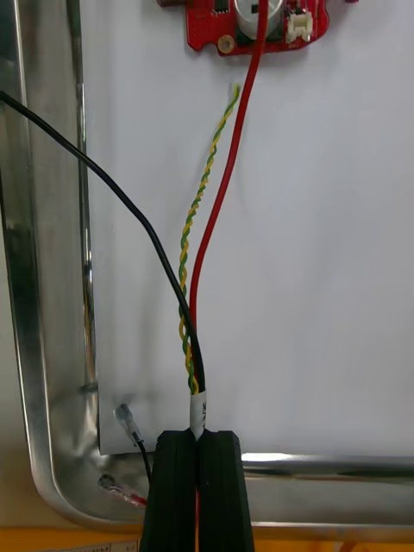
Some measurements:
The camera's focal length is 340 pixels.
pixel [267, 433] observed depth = 18.5 centimetres
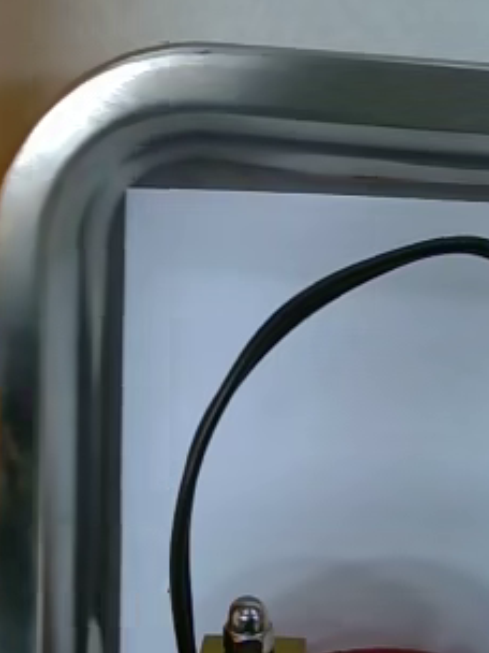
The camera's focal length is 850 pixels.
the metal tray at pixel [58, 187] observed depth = 15.0 centimetres
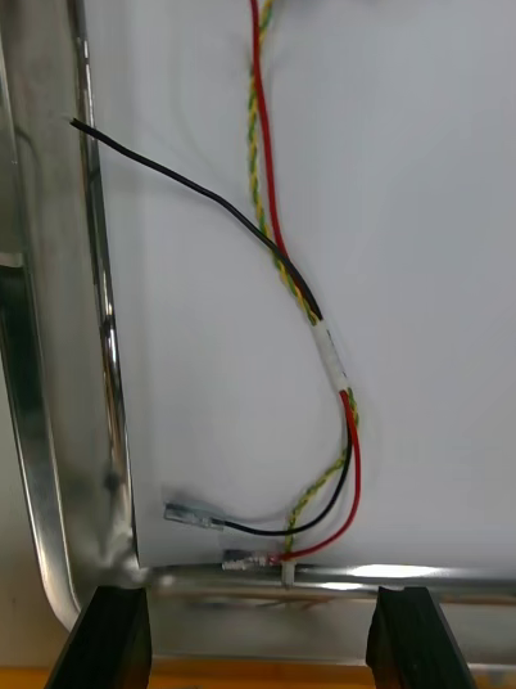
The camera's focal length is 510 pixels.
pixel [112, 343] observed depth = 16.8 centimetres
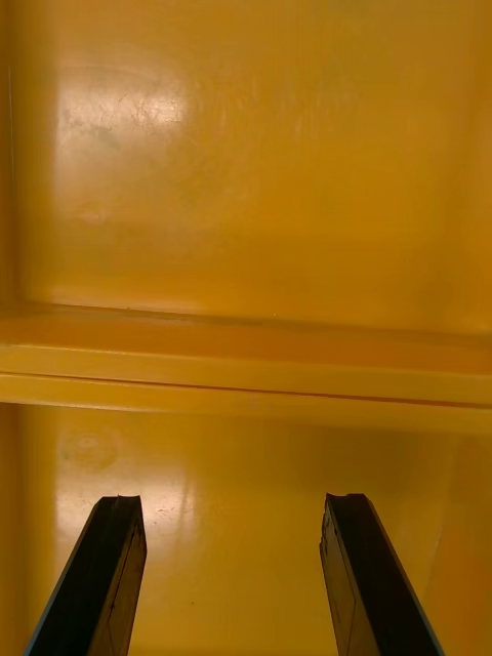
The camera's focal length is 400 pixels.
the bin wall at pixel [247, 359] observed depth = 19.2 centimetres
